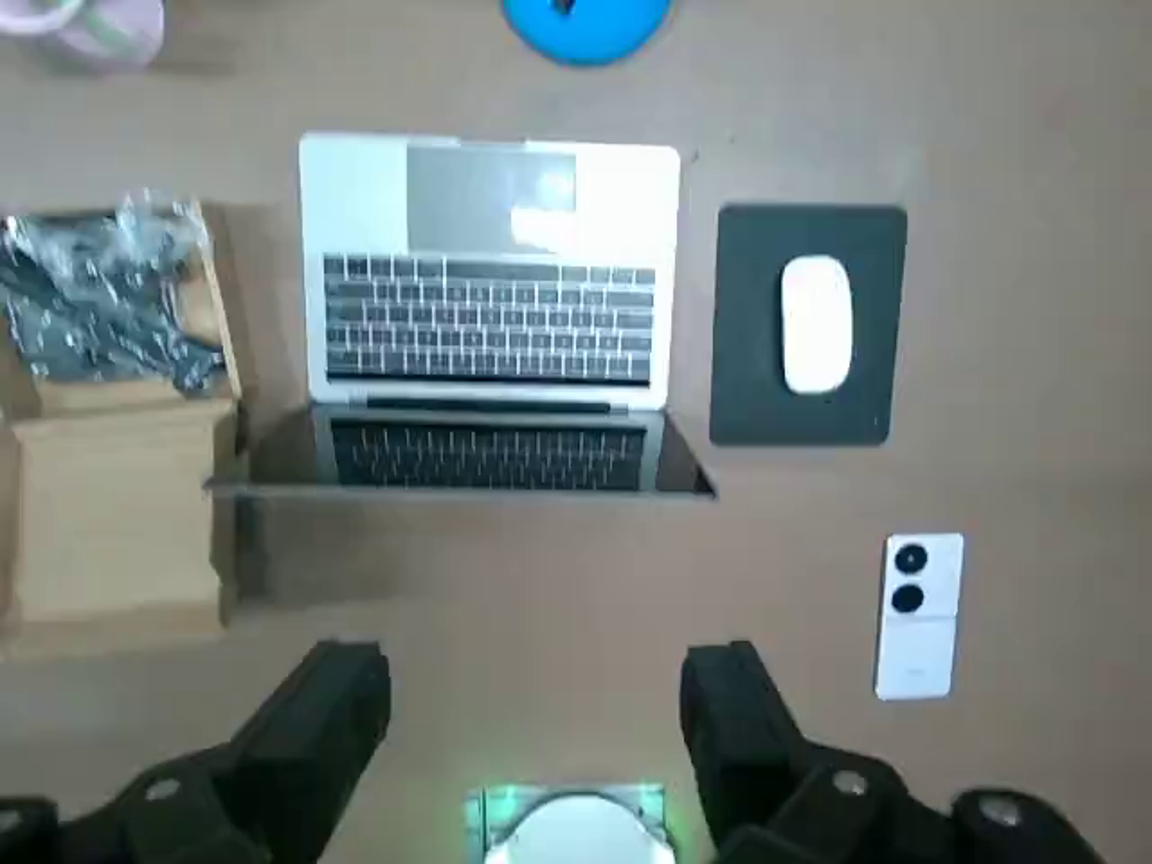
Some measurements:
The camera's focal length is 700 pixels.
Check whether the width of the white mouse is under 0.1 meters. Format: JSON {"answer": true}
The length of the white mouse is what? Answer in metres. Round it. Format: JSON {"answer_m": 0.11}
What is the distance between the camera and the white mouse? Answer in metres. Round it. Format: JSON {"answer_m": 0.58}
